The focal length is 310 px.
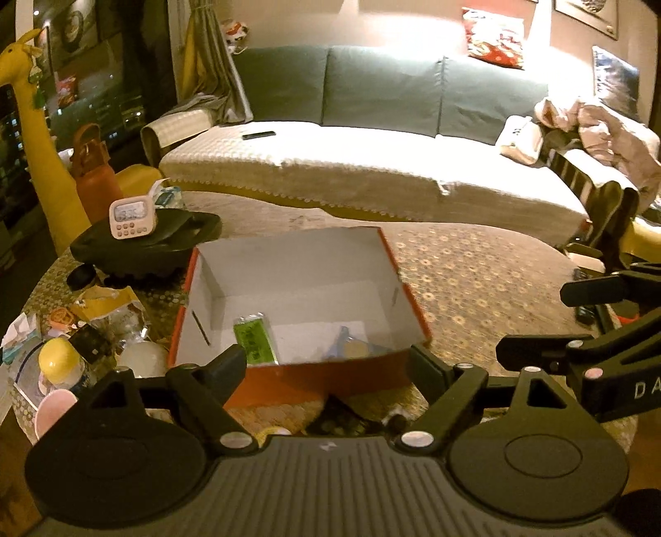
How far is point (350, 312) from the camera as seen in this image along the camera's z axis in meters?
0.471

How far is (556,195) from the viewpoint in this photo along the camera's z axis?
971 millimetres

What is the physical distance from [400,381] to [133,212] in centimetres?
45.5

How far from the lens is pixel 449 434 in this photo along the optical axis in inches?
2.41

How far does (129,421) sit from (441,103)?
5.640 feet

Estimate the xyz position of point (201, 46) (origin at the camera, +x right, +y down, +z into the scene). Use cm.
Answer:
(-70.3, -128.3, 127.1)

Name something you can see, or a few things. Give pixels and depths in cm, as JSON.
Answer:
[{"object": "white timer", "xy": [132, 215], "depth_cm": 40.6}, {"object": "orange cardboard box", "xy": [407, 298], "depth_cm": 35.9}, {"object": "sofa", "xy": [372, 165], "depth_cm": 109.5}, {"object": "green snack bar", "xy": [253, 341], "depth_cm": 40.7}, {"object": "blue-wrapped round snack", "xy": [349, 349], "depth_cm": 40.4}]

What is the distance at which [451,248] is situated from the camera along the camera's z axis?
599 mm

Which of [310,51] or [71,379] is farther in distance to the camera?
[310,51]

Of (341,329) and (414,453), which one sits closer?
(414,453)

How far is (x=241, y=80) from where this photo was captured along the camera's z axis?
1.512 m

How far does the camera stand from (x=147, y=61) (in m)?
1.422

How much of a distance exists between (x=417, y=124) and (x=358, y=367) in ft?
4.964

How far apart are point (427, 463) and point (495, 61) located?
184.8 cm

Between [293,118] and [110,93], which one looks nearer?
[293,118]

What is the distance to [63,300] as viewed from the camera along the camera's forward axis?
1.583 feet

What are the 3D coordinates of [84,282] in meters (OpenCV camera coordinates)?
(-0.423, 0.013, 0.418)

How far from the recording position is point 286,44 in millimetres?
1484
